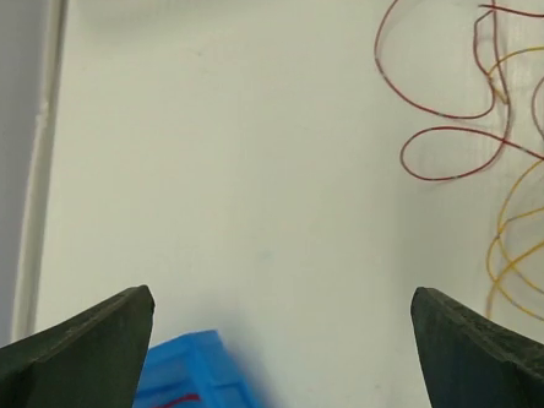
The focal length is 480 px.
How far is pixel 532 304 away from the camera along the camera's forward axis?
264 millimetres

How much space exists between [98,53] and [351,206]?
32.4 cm

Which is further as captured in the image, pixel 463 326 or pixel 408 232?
pixel 408 232

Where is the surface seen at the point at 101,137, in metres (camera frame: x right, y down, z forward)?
(-0.167, -0.064, 0.487)

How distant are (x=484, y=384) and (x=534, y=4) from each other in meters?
0.277

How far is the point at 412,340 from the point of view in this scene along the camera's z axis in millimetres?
298

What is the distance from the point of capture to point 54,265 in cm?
50.3

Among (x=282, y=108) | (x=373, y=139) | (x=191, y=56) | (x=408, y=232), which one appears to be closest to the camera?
(x=408, y=232)

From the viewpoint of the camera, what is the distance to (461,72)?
1.004 feet

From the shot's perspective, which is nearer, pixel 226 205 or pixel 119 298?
pixel 119 298

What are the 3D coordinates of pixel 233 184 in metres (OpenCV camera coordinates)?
(-0.031, -0.015, 0.392)

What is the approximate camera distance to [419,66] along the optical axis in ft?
1.054

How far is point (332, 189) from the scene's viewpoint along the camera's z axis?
1.128ft

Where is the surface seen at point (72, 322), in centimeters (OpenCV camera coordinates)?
(-4.6, 2.8, 11.2)

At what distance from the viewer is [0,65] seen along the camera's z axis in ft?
1.727

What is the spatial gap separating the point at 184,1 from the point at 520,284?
1.197 ft

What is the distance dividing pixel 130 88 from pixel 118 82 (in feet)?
0.066

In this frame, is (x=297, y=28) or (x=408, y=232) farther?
(x=297, y=28)

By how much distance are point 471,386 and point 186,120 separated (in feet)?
1.207

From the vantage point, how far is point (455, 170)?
299mm

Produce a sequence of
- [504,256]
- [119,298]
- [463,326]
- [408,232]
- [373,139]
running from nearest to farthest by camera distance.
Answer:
[463,326] < [119,298] < [504,256] < [408,232] < [373,139]

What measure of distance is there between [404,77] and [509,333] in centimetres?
25.8

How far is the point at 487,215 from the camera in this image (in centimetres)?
28.5
